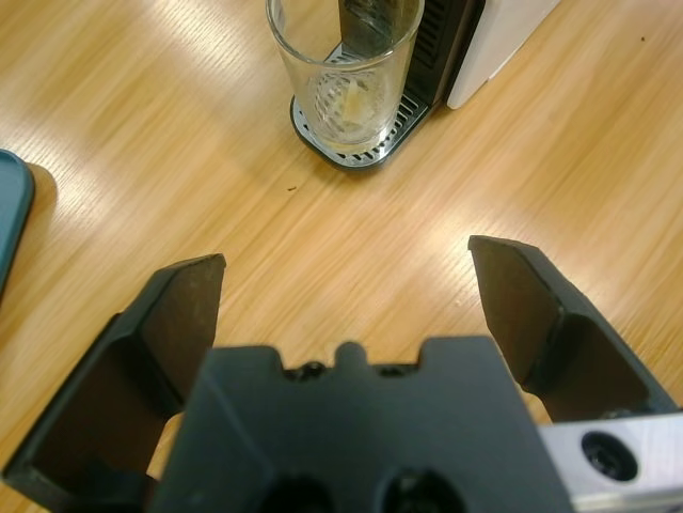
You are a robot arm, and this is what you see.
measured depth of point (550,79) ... 25.0 cm.
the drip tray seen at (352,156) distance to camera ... 22.2 cm.
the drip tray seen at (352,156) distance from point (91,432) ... 20.4 cm.
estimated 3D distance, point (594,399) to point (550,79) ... 27.9 cm.
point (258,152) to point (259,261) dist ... 8.8 cm.
